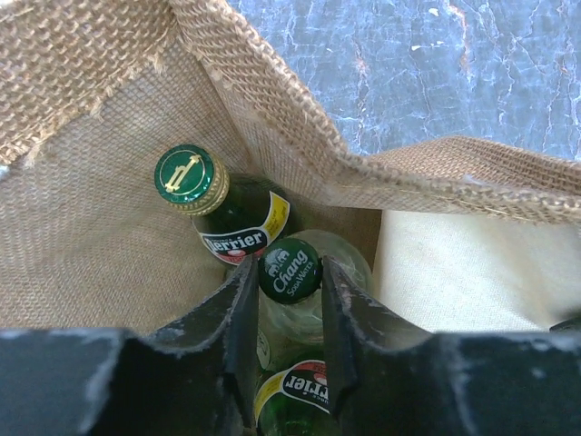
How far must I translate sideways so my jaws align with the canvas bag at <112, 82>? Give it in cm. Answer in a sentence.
The lateral shift required before the jaws line up with the canvas bag at <112, 82> is 4.5 centimetres to the left.
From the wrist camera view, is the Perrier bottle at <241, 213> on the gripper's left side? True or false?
True.
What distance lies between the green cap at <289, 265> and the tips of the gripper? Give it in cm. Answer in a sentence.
The Euclidean distance from the gripper fingertips to the green cap at <289, 265> is 1.4 centimetres.
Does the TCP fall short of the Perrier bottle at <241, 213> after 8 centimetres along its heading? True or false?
False.
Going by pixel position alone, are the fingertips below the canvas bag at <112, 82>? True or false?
True.
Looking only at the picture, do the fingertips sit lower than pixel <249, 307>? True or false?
False.
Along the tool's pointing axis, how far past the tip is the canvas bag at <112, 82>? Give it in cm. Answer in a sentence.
Ignoring sideways offset, the canvas bag at <112, 82> is ahead of the fingertips along the tool axis by 0.5 centimetres.
